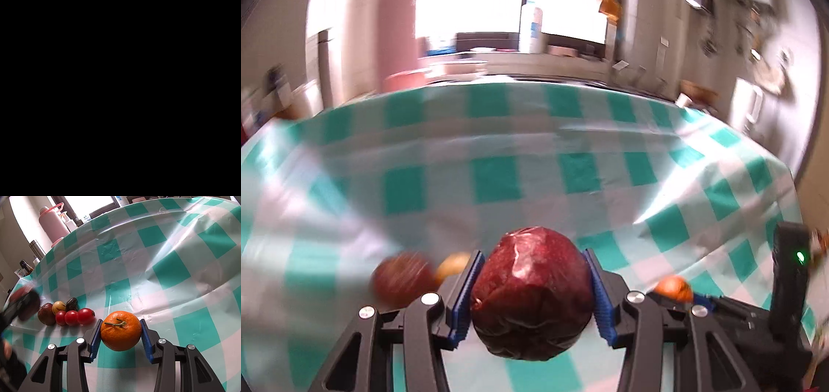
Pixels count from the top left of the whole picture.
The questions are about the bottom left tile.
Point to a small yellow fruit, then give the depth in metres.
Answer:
(58, 307), 0.218 metres

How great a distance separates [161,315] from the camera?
0.429 feet

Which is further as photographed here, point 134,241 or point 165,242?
point 134,241

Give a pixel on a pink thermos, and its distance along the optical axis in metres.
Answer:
(51, 226), 0.378 metres

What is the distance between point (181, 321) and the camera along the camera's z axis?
0.111m

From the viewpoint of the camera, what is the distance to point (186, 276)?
0.445 feet

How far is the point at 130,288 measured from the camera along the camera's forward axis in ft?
0.636

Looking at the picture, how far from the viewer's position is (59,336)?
193 mm

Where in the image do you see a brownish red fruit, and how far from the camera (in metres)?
(45, 313), 0.210 metres

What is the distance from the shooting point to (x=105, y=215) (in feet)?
0.763

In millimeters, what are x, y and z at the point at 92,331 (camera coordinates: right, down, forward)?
(-28, 38, 94)

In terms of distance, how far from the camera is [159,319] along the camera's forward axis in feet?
0.421

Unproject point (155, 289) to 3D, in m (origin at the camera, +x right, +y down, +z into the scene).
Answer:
(0.060, -0.009, 0.167)

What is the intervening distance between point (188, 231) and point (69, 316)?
0.289 m

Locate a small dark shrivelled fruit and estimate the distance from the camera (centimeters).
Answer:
(71, 303), 21.3 centimeters

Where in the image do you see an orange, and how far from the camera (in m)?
(121, 330), 0.091 m

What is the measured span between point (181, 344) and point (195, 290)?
84 mm

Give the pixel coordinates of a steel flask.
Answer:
[37,249]

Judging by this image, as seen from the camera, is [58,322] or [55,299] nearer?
[58,322]

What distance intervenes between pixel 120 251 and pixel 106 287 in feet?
0.297

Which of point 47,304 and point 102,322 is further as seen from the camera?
point 47,304

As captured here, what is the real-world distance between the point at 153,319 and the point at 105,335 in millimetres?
74

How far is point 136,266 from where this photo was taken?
0.678ft
